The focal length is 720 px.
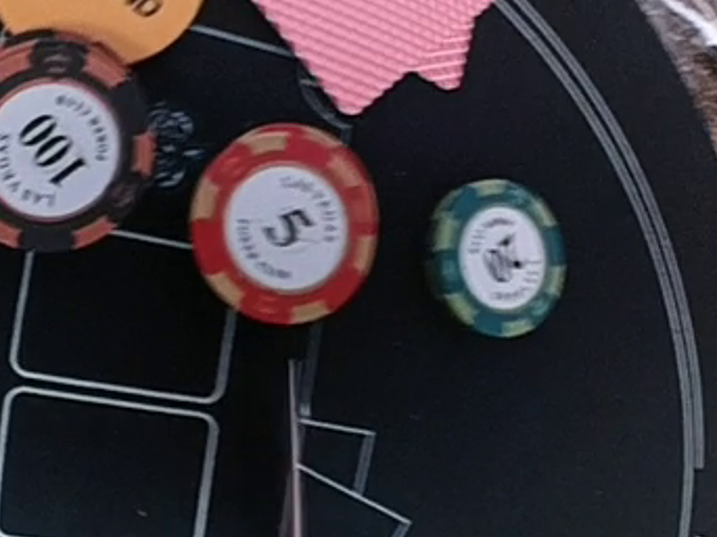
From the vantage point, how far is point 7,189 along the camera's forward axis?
0.122 meters

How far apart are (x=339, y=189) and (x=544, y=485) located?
10.3 centimetres

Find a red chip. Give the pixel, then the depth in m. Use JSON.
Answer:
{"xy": [283, 220], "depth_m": 0.147}

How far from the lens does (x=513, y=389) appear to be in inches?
7.35

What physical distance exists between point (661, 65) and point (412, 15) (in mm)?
100

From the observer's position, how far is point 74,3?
5.44 inches

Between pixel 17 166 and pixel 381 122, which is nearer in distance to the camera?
pixel 17 166

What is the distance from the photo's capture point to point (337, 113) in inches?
6.63

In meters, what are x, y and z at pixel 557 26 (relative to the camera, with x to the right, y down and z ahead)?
(0.060, -0.073, 0.202)

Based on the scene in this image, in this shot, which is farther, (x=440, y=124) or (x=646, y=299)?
(x=646, y=299)

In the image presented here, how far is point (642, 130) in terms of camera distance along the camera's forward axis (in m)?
0.216

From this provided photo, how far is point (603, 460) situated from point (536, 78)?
0.371 feet

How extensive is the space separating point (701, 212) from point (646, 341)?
2.09 inches

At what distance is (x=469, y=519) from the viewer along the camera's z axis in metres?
0.179

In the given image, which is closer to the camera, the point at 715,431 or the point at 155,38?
the point at 155,38

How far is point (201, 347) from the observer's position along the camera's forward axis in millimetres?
151

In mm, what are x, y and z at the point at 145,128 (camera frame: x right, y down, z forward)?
(-41, -27, 132)

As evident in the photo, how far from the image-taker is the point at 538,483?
0.190 m

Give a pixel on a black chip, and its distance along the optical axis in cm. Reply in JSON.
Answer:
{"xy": [47, 143], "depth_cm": 12.5}

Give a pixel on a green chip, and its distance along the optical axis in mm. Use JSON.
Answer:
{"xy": [496, 255], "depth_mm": 178}
